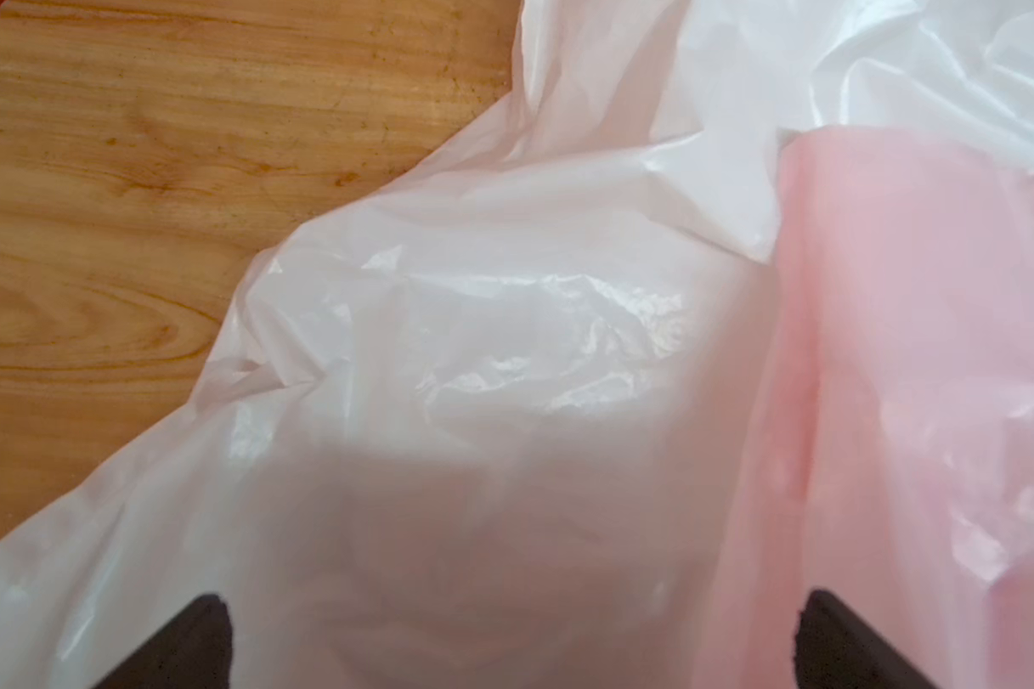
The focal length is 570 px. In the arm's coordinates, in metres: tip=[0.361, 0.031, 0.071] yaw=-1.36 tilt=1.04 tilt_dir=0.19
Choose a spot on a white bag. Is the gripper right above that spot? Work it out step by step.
White bag: at (438, 472)
Spot straight below the gripper: (507, 643)
Gap right in the picture ≈ -0.019 m
Gap up in the picture ≈ 0.037 m
Picture right, in the arm's axes = (cos(yaw), sin(yaw)) = (cos(-1.36), sin(-1.36)) = (0.209, -0.978)
Picture up, in the arm's axes = (-sin(yaw), cos(yaw)) = (0.978, 0.209)
Move = gap right × picture right + gap up × picture up = -0.019 × (0.209, -0.978) + 0.037 × (0.978, 0.209) = (0.032, 0.026) m
Target = tip + move = (0.361, 0.031) + (0.032, 0.026) = (0.393, 0.057) m
Distance to move = √(0.032² + 0.026²) = 0.041 m
Lined up (within 0.02 m)? 0.041 ≥ 0.02, so no
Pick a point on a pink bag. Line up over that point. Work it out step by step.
Pink bag: at (1033, 440)
Spot straight below the gripper: (507, 643)
Gap right in the picture ≈ 0.091 m
Gap up in the picture ≈ 0.025 m
Picture right, in the arm's axes = (cos(yaw), sin(yaw)) = (cos(-1.36), sin(-1.36)) = (0.209, -0.978)
Picture up, in the arm's axes = (-sin(yaw), cos(yaw)) = (0.978, 0.209)
Move = gap right × picture right + gap up × picture up = 0.091 × (0.209, -0.978) + 0.025 × (0.978, 0.209) = (0.043, -0.084) m
Target = tip + move = (0.361, 0.031) + (0.043, -0.084) = (0.404, -0.053) m
Distance to move = √(0.043² + (-0.084)²) = 0.094 m
Lined up already (within 0.02 m)? 0.094 ≥ 0.02, so no
